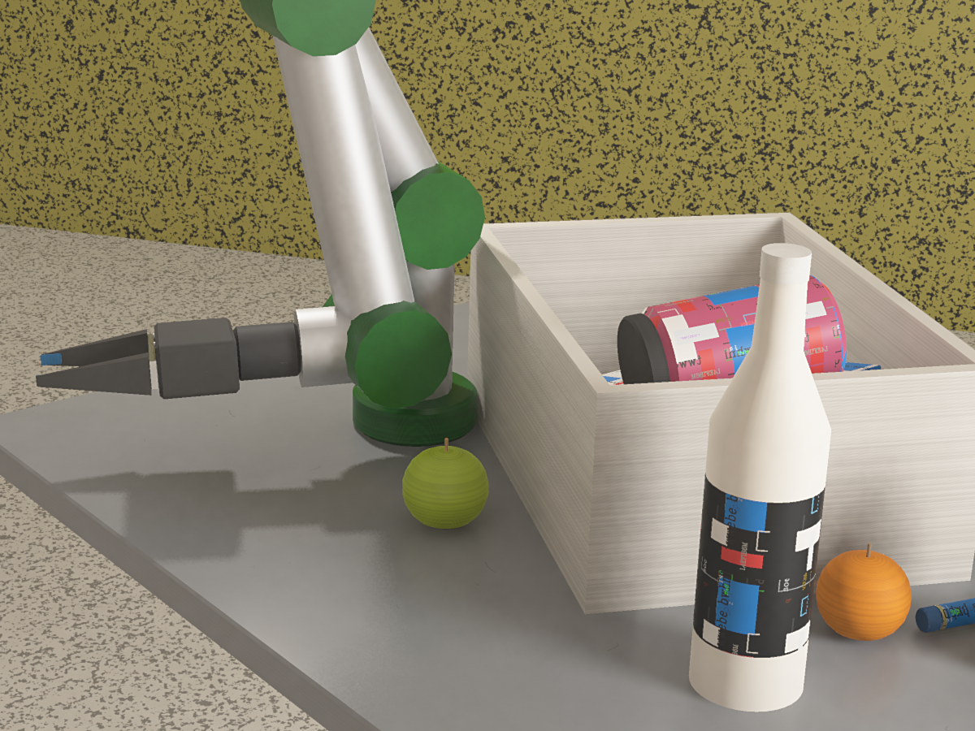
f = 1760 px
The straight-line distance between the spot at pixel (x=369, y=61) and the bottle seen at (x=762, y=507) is 0.52 m.
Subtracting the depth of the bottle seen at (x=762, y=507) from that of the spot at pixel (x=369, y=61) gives 0.31 m.
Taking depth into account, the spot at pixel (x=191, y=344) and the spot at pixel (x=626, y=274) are 0.42 m apart.
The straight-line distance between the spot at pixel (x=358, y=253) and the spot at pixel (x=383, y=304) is 0.05 m.
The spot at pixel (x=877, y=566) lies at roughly 1.21 m from the camera.
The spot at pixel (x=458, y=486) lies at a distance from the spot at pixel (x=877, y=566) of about 0.32 m.
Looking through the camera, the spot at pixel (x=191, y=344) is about 1.38 m away.
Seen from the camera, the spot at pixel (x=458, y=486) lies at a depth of 1.34 m.
